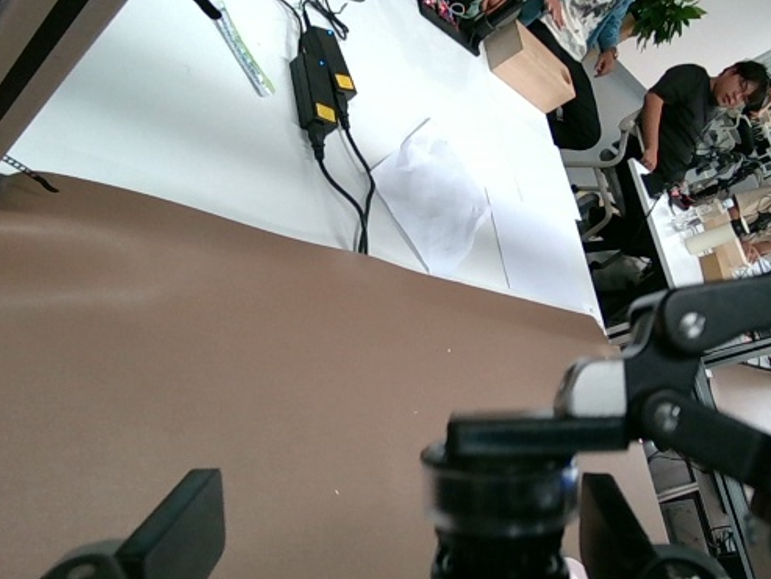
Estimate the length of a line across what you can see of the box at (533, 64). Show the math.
Physical span: about 12.8 cm
Edge pixels: (511, 87), (548, 50)
Apparent span = sqrt((548 - 511)^2 + (87 - 50)^2) = 52 px
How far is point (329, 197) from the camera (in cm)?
78.4
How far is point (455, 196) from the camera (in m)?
1.01
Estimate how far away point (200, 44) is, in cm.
70.9
